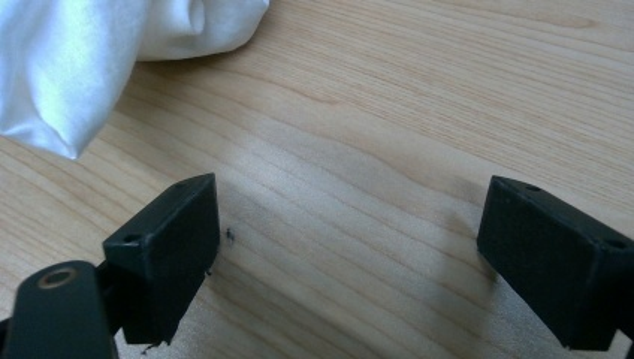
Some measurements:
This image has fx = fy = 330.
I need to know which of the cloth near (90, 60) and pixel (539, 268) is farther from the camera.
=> the cloth near (90, 60)
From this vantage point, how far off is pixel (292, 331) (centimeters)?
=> ~10.7 centimeters
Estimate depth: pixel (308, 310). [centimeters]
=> ~11.0 centimeters
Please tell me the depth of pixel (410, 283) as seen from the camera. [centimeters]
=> ~11.0 centimeters
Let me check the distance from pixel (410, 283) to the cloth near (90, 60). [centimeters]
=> ~12.5 centimeters
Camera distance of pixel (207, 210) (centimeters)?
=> ~8.7 centimeters
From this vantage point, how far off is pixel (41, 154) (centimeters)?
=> ~14.3 centimeters
